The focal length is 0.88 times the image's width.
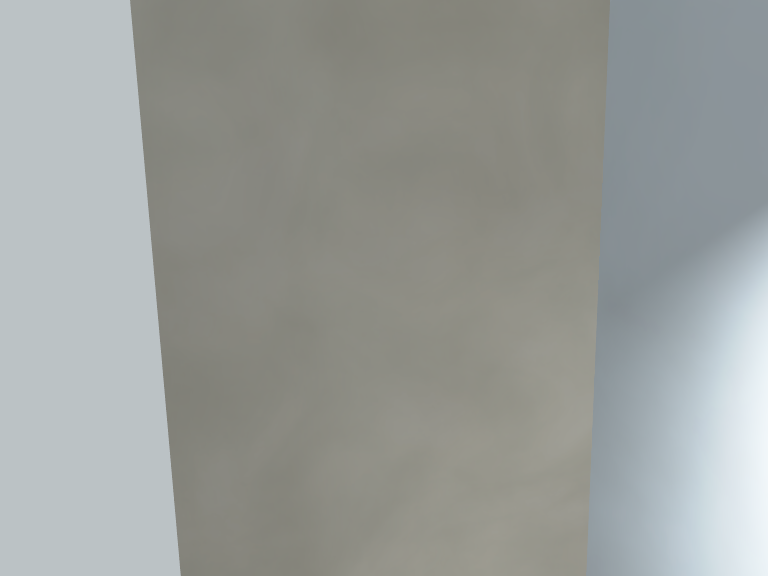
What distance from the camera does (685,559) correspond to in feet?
2.066

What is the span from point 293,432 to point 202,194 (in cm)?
51.4

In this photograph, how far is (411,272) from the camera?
1.374 metres

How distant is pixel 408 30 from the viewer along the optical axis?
50.52 inches

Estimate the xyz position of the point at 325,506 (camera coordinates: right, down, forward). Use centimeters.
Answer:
(-12.4, 46.5, 144.7)

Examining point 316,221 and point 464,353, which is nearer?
point 316,221

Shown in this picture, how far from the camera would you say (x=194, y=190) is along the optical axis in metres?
1.289

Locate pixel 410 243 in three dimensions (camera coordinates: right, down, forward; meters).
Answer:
(0.053, -0.089, 1.362)

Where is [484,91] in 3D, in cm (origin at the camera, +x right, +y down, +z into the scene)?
(19.5, -38.2, 132.3)

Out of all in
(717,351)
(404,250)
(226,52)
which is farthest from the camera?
(404,250)

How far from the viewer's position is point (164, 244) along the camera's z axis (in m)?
1.301

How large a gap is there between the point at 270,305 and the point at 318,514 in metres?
0.466

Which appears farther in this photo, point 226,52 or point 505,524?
point 505,524

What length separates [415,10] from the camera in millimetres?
1278

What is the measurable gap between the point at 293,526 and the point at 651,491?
939 mm

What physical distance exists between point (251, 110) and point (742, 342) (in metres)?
0.985

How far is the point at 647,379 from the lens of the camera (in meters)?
0.685

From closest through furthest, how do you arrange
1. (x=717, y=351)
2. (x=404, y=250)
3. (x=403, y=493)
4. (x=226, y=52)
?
(x=717, y=351) < (x=226, y=52) < (x=404, y=250) < (x=403, y=493)

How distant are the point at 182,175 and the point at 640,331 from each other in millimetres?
906

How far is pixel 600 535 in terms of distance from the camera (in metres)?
0.813

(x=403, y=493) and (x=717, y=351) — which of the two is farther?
(x=403, y=493)

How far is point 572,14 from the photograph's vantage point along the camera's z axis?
51.83 inches

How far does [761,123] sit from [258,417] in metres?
1.107
